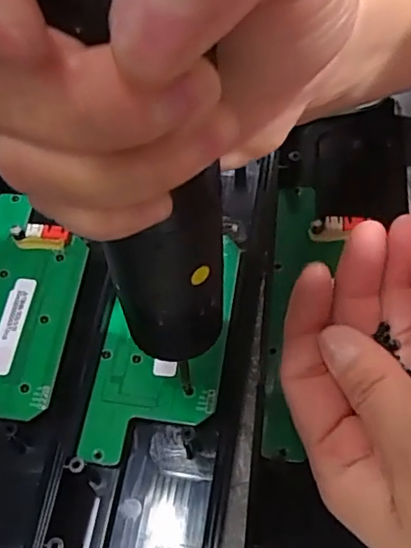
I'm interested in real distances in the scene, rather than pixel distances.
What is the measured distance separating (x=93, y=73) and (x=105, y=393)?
0.165 metres

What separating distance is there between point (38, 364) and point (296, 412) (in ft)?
0.398

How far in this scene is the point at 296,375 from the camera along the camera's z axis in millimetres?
188

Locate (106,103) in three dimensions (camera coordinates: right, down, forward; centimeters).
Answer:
(-1.7, -2.9, 9.8)

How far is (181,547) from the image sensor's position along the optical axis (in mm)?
211

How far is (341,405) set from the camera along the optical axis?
7.13 inches

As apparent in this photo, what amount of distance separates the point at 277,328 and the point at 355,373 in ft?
0.262

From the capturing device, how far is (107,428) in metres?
0.230

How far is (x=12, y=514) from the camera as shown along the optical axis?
8.74 inches

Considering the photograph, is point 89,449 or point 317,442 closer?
point 317,442

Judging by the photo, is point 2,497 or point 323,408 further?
point 2,497

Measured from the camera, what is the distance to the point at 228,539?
0.710 ft

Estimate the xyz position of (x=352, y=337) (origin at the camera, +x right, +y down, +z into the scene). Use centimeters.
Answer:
(4.8, 2.1, 18.0)

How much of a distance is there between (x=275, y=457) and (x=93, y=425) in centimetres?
7.8

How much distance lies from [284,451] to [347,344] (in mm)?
68

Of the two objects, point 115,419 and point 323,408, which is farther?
point 115,419

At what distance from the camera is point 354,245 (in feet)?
0.605

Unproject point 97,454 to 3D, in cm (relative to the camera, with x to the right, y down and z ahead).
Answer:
(-4.5, 7.5, 22.3)

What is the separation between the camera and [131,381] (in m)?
0.239

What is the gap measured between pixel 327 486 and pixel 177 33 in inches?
5.40

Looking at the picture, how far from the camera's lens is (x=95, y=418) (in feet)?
0.760
